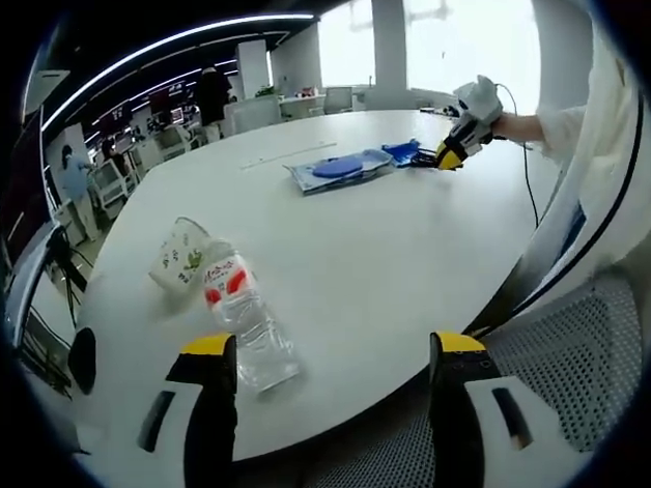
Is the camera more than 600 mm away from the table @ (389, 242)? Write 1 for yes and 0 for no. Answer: 0
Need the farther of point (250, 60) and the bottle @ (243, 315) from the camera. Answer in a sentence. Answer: That would be point (250, 60).
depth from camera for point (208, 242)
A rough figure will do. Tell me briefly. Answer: Depth: 235 mm.
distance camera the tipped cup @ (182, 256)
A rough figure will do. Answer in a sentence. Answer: The camera is 210 mm from the tipped cup @ (182, 256).
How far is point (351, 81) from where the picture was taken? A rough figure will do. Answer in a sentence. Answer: Its depth is about 3111 mm.
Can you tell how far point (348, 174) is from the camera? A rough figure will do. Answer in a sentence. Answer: It's 401 mm away.
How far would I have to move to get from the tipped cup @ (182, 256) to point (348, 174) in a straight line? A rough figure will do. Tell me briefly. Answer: Straight line: 317 mm.
